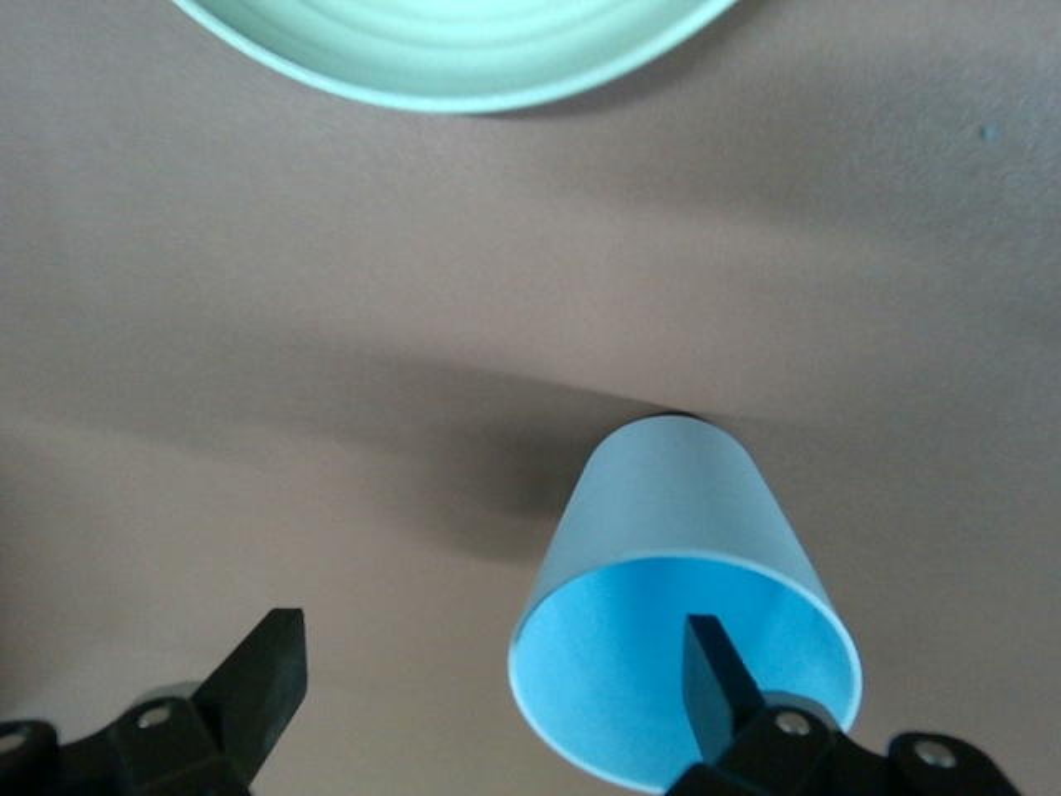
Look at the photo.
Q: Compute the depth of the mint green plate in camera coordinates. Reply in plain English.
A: That's 15.5 cm.
